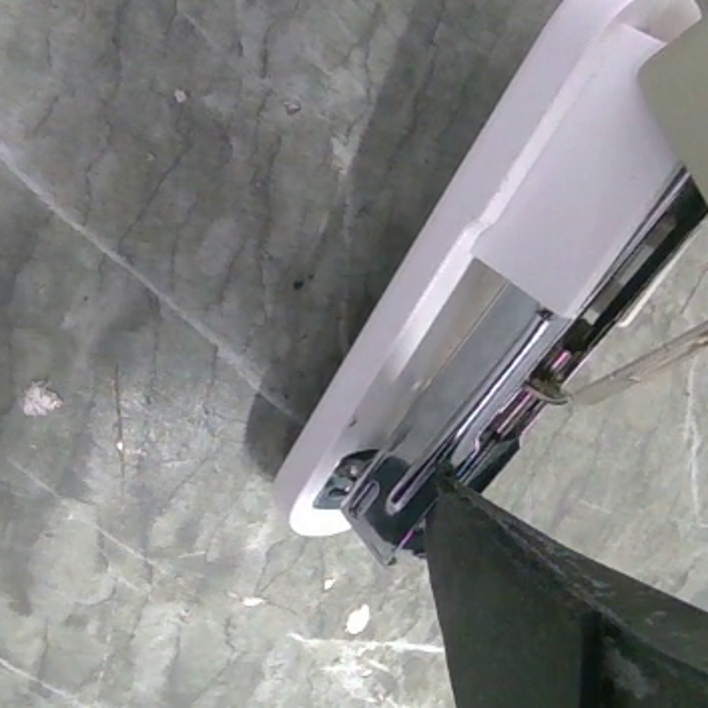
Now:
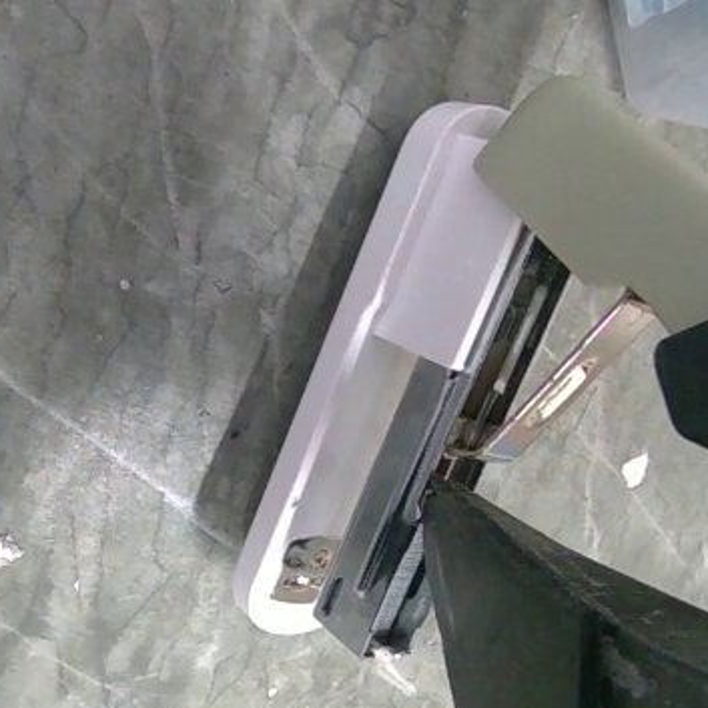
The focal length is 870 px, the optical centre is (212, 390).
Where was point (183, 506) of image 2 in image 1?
[239, 363]
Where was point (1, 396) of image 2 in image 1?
[40, 218]
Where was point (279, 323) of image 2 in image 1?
[353, 157]
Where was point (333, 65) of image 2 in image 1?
out of view
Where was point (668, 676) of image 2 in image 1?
on the gripper
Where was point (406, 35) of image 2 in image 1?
out of view
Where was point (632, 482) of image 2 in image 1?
out of view
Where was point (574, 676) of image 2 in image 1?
on the gripper
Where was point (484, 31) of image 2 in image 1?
out of view
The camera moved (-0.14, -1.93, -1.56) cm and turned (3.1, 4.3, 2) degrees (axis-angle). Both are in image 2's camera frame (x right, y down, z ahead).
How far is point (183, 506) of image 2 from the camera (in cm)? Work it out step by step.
In image 1: (239, 363)
Lens distortion: small
With the camera's turn undone = (239, 363) rotated by (-3.1, -4.3, -2) degrees = (174, 410)
Shift in y = 410 − 506 = -96 px
Pixels from centre = 410 − 390 = 20 px
Depth = (focal length × move down − pixels from centre × move ahead) / shift = (870 × (-1.93) − 20 × (-1.56)) / (-96) = (-1679.1 − (-31.2)) / (-96) = -1647.9 / (-96) = 17.2 cm
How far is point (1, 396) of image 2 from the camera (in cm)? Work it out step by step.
In image 1: (40, 218)
Lens distortion: small
With the camera's turn undone = (40, 218) rotated by (-3.1, -4.3, -2) degrees = (-32, 271)
Shift in y = 271 − 396 = -125 px
Pixels from centre = 271 − 390 = -119 px
Depth = (focal length × move down − pixels from centre × move ahead) / shift = (870 × (-1.93) − (-119) × (-1.56)) / (-125) = (-1679.1 − 185.64) / (-125) = -1864.74 / (-125) = 14.9 cm
